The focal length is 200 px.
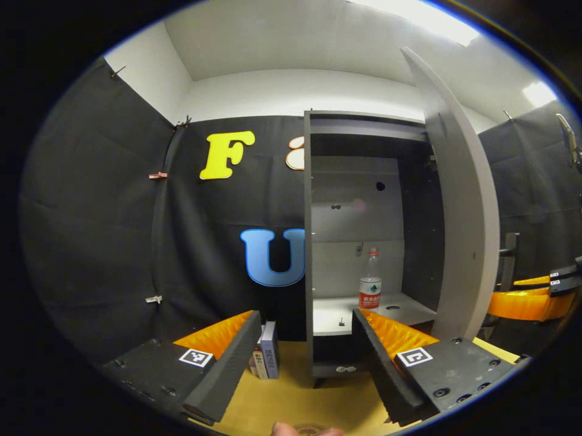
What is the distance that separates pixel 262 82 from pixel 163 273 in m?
1.50

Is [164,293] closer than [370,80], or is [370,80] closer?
[164,293]

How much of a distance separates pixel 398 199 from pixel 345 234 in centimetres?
27.2

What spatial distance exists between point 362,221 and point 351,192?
13.5 cm

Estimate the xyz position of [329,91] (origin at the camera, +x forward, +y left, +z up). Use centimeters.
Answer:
(104.2, -24.1, 98.3)

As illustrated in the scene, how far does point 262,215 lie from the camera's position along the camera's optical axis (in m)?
0.89

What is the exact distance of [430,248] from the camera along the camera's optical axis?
0.46 m

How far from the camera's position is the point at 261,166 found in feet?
3.07

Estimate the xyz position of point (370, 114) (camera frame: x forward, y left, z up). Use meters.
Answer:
(0.442, -0.219, 0.337)

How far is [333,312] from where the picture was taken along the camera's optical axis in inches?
20.77

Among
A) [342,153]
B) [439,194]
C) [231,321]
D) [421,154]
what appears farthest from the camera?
[342,153]

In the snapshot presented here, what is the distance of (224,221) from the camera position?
89.0 centimetres

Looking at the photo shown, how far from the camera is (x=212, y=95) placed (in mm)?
1032

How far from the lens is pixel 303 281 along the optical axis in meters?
0.84

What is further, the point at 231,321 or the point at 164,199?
the point at 164,199

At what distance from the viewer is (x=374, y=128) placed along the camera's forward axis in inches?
17.60

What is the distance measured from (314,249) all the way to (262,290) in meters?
0.37
